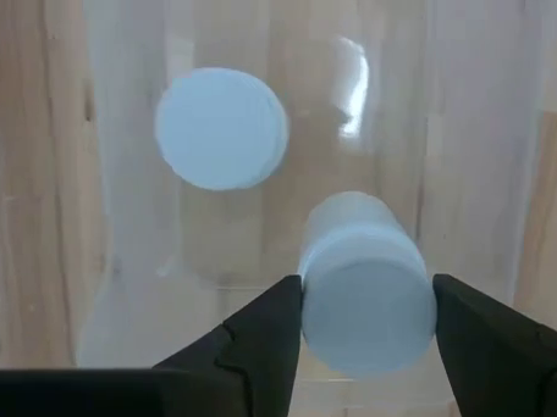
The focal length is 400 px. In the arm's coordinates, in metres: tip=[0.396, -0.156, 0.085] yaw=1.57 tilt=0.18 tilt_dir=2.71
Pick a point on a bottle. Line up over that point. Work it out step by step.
Bottle: pixel (363, 293)
Where the gripper would land: (368, 289)
Error right in the image ≈ -0.002 m
Error up in the image ≈ 0.001 m
Image right, in the arm's axes = (cos(yaw), sin(yaw)) = (cos(1.57), sin(1.57)) = (0.001, 1.000)
Image up, in the arm's axes = (-sin(yaw), cos(yaw)) = (-1.000, 0.001)
Move = error right × image right + error up × image up = -0.002 × (0.001, 1.000) + 0.001 × (-1.000, 0.001) = (-0.001, -0.002) m
Goal = tip + move = (0.396, -0.156) + (-0.001, -0.002) = (0.395, -0.158) m
Length of the move = √((-0.001)² + (-0.002)²) = 0.002 m
Lined up to begin with (within 0.02 m)? 0.002 < 0.02, so yes
